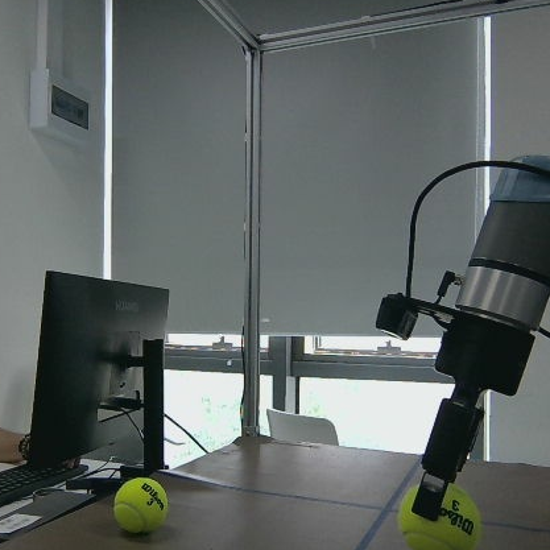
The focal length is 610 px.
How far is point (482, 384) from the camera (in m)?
0.524
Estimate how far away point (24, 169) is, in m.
2.428
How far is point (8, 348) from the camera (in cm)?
234.7
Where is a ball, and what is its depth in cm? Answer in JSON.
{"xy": [443, 540], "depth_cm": 52.3}
